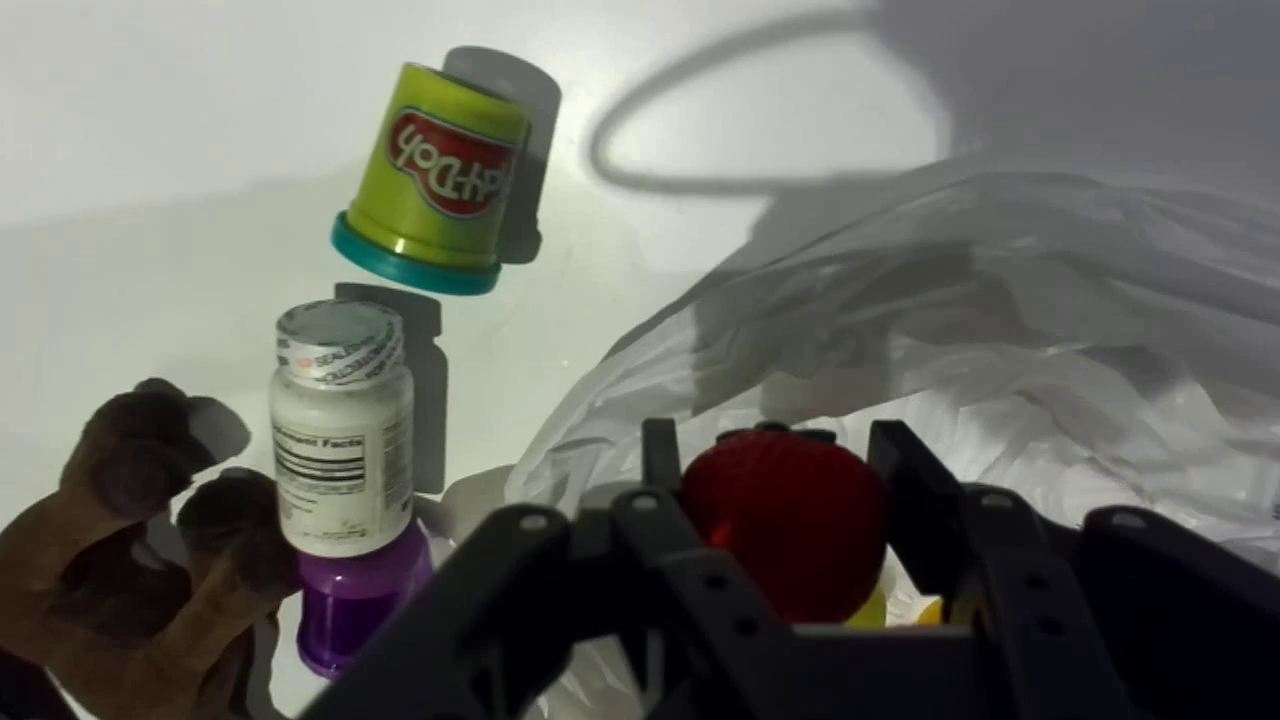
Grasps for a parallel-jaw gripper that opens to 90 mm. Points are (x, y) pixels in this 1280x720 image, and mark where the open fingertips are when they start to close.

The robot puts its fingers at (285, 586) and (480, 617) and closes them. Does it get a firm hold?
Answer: No

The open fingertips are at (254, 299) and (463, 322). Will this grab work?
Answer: No

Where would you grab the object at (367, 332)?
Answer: [[267, 468], [473, 488]]

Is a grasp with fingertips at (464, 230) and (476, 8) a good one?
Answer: No

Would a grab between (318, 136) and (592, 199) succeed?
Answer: Yes

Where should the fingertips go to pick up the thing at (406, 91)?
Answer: [[359, 132], [551, 208]]

